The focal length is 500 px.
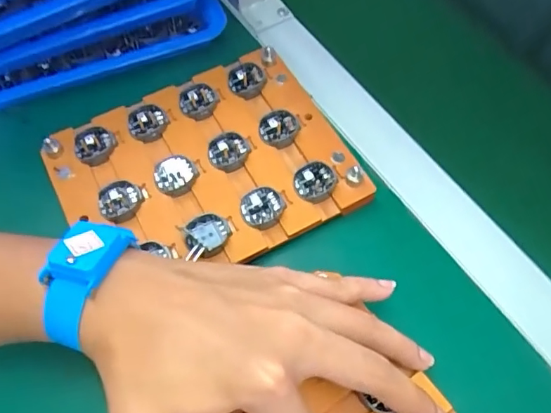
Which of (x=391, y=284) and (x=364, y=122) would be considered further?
(x=364, y=122)

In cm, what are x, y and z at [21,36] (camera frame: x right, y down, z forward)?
(-16.9, -11.3, 33.1)

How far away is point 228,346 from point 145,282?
55 millimetres

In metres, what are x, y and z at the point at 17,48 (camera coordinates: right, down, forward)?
(-0.171, -0.105, 0.331)

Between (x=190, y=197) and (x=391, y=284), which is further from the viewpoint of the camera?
(x=190, y=197)

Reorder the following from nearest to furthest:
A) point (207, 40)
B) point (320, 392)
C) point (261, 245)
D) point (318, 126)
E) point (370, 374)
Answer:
point (370, 374)
point (320, 392)
point (261, 245)
point (318, 126)
point (207, 40)

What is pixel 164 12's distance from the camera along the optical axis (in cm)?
36.1

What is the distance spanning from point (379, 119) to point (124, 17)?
0.676 feet

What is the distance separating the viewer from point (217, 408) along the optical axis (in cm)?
20.6

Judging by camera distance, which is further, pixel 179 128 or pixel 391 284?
pixel 179 128

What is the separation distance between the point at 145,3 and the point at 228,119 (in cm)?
10.0

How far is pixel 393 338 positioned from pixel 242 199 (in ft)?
0.41

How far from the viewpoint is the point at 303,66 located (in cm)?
43.1

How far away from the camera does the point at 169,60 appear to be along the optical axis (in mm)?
389

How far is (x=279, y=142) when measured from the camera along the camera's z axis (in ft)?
1.14

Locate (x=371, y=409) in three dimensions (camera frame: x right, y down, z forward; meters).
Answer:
(0.052, 0.109, 0.268)

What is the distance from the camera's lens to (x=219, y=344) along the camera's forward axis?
21.4cm

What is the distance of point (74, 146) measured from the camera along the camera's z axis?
0.35 m

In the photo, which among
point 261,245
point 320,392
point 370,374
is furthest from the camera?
point 261,245

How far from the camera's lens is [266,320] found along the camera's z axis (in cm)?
22.2

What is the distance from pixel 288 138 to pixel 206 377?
0.19m

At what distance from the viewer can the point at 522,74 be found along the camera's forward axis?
2.779ft

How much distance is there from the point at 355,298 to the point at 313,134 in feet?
0.42
